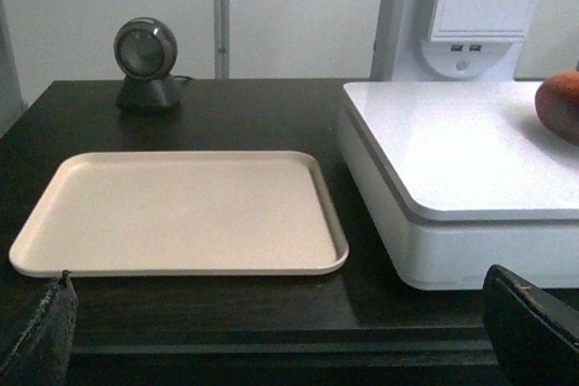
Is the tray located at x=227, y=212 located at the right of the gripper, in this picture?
no

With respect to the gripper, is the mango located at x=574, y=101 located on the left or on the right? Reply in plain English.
The lateral correction needed for the mango located at x=574, y=101 is to the right.

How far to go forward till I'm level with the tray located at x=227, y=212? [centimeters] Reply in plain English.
Only counting the approach direction, the tray located at x=227, y=212 is forward of the fingertip plane by 35.1 cm.

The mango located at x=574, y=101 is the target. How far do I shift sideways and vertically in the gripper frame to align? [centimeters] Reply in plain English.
To center the mango located at x=574, y=101 on the tool axis, the gripper moves 28.8 cm to the right and 8.4 cm down.

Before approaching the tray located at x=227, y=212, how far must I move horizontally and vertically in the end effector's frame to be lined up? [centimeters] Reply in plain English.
The alignment correction needed for the tray located at x=227, y=212 in the gripper frame is 1.2 cm to the left and 21.4 cm down.

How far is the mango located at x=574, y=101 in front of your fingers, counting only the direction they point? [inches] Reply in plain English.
The approach depth from the fingertips to the mango located at x=574, y=101 is about 12.8 in.

